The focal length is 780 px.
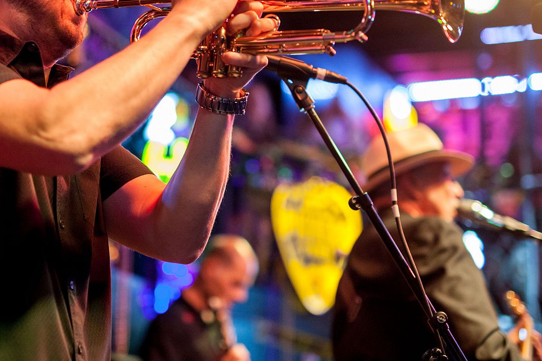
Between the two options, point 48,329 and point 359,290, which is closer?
point 48,329

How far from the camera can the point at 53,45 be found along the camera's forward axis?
2335 millimetres

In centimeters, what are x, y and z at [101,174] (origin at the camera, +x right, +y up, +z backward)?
(-56, 2, -253)

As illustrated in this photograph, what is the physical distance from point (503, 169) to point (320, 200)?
298cm

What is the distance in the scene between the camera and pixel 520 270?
997 centimetres

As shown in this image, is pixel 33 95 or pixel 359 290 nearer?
pixel 33 95

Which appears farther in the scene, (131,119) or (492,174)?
(492,174)

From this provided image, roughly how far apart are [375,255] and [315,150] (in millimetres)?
6543

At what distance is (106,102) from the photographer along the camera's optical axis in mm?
1781

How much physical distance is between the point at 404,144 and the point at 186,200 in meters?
2.05

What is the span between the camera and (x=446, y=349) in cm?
243

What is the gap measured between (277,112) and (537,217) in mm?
3799

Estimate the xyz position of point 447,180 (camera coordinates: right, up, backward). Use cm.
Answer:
(92, 0, -417)

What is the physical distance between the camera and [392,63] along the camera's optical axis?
48.8 ft

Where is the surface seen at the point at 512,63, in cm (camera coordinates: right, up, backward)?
(435, 212, -1426)

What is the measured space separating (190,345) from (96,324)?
3.29 metres

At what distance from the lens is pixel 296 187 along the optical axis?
874 centimetres

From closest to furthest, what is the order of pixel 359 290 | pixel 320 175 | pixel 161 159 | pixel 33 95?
pixel 33 95 < pixel 359 290 < pixel 161 159 < pixel 320 175

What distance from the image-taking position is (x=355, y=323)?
359cm

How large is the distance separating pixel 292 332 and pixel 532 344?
14.4 ft

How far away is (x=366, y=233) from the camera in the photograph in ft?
12.3

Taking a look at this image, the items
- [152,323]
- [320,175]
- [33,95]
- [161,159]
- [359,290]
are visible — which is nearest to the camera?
[33,95]

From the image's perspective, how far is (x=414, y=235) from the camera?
360 cm
